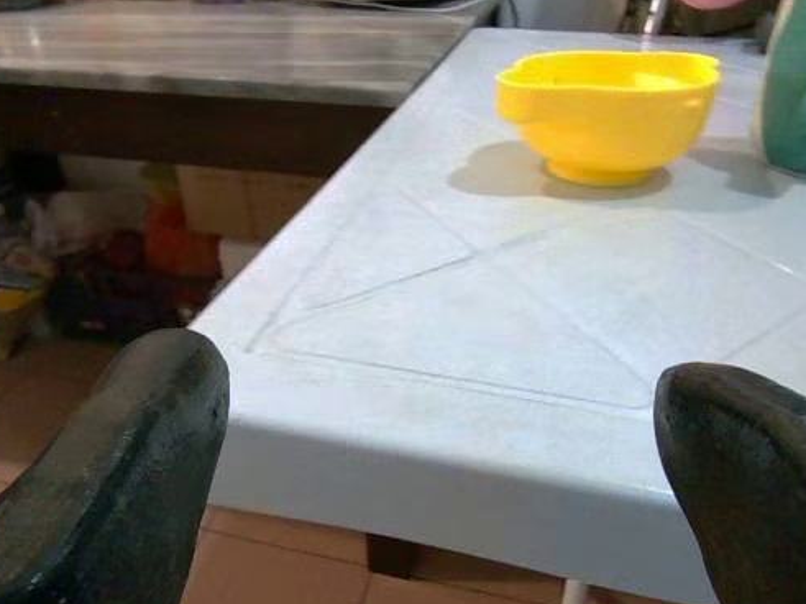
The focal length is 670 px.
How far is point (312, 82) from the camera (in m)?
0.567
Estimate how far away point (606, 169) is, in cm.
34.4
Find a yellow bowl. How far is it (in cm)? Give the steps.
Position in the image: (608, 114)
Edge pixels: (508, 118), (706, 118)
Size in pixels = 706 - 508 = 198 px
True size ~ 9.8 cm
Depth = focal length * true size / size in pixels = 670 * 9.8 / 198 = 33.2 cm
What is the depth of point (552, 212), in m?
0.333
